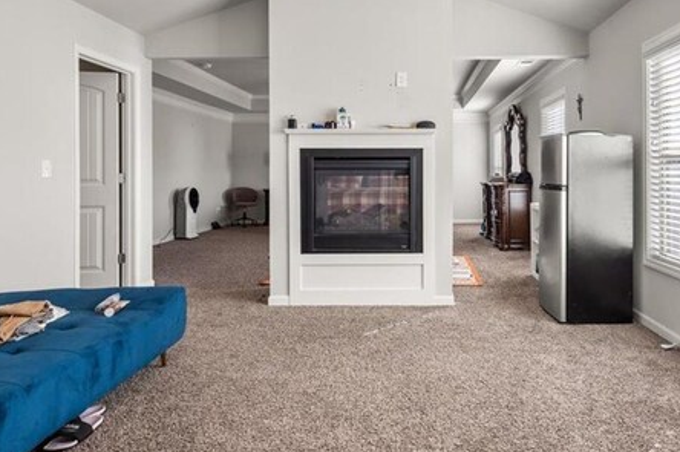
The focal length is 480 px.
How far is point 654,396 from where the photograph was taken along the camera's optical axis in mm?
2220

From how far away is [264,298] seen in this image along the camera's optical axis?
430 cm

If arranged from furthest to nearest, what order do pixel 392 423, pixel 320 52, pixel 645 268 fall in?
pixel 320 52, pixel 645 268, pixel 392 423

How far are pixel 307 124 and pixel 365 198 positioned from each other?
0.78 meters

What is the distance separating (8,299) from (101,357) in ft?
3.33

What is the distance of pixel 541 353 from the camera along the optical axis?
2.82 meters

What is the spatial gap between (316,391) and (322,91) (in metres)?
2.42

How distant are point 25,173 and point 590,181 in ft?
12.4

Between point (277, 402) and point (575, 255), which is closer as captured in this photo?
point (277, 402)

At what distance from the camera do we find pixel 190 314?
3.84 meters

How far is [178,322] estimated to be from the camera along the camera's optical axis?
2816 millimetres

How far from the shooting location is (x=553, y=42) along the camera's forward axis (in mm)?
4042

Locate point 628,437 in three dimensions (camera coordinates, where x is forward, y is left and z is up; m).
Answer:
(1.89, -1.17, -0.85)

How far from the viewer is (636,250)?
3.33 metres

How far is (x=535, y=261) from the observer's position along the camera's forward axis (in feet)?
15.9

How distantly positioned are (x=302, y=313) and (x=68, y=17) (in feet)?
9.15

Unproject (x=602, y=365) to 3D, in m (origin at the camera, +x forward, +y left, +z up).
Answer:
(2.60, -1.48, -0.78)

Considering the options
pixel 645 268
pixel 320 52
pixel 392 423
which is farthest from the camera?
pixel 320 52

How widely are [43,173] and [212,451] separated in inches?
94.3

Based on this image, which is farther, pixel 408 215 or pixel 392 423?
pixel 408 215

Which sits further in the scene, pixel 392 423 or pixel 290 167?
pixel 290 167

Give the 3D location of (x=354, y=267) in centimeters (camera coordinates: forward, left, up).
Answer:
(394, -13, -33)

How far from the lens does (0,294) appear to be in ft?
9.16
